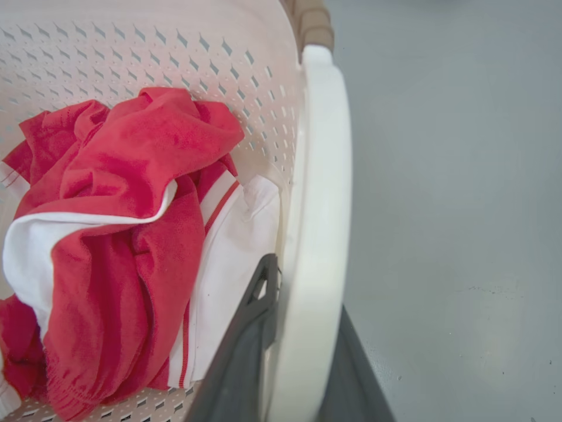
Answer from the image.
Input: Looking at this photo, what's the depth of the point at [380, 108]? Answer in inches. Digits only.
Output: 14
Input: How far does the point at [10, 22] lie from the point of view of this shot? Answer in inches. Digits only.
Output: 6
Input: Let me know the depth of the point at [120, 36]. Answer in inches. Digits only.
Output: 6
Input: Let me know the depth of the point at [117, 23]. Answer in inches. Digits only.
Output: 6
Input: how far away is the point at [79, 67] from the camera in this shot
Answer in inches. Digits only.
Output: 7
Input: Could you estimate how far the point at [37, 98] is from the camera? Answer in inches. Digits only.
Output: 8
